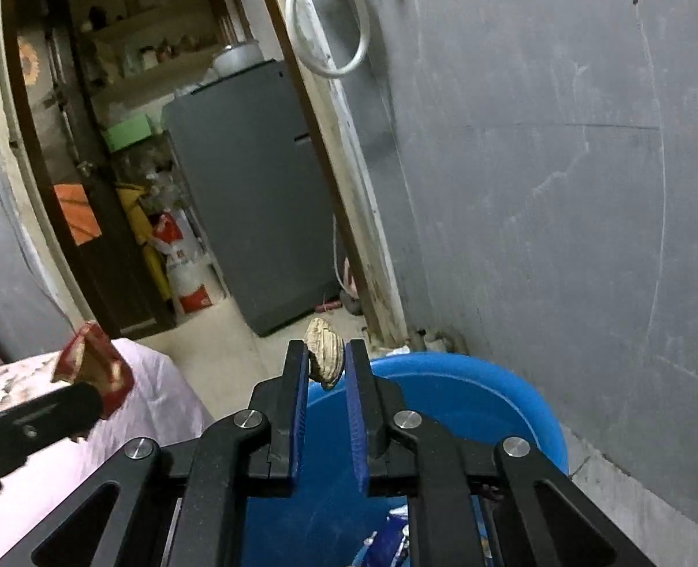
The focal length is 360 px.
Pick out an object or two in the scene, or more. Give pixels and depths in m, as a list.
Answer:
- ridged shell (323, 349): 0.127 m

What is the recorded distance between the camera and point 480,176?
564 millimetres

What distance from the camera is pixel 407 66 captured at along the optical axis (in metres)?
0.58

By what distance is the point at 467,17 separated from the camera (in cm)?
39.5

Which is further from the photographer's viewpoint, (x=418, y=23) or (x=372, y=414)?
(x=418, y=23)

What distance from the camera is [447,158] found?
2.043 feet

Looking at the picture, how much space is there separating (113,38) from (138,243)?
47.67 inches

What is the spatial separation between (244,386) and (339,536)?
2.425ft

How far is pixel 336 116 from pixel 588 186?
532 millimetres

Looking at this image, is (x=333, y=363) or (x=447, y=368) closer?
(x=333, y=363)

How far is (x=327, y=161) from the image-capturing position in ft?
2.61

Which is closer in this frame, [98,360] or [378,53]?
[98,360]

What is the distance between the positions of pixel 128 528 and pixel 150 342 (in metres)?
1.63

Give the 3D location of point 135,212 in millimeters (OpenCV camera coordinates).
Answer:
(-939, -302, 1342)

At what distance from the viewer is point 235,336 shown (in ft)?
4.22

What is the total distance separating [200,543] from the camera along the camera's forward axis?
44mm

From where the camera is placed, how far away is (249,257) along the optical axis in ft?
3.60

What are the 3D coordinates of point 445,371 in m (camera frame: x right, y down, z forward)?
(0.086, 0.078, 0.300)
